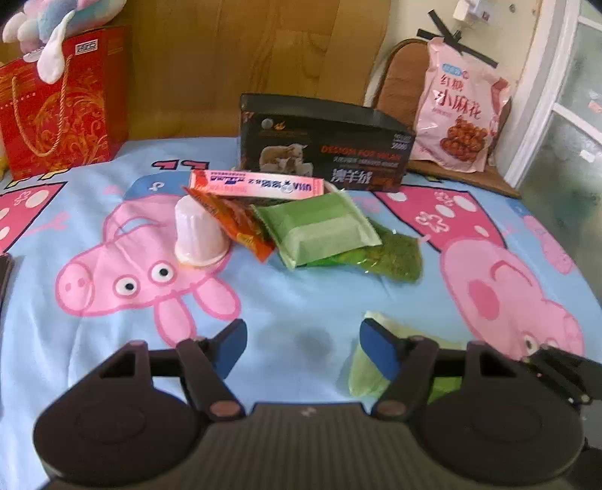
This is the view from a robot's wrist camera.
the surface at (x=139, y=51) / the surface at (x=91, y=184) distance = 23.7 cm
the surface at (x=102, y=325) / the surface at (x=292, y=392) distance = 13.6 cm
the surface at (x=269, y=188) / the surface at (x=421, y=118) distance = 35.5 cm
range offset the surface at (x=421, y=118) behind the surface at (x=102, y=325) = 27.3 cm
farther item, the surface at (x=503, y=453) vs the surface at (x=292, y=392) = the surface at (x=292, y=392)
